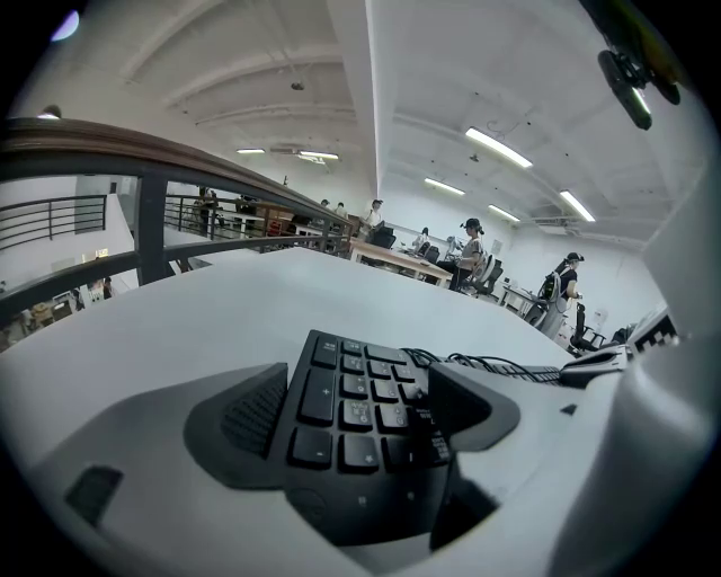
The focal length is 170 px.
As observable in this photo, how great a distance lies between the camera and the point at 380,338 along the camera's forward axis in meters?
0.27
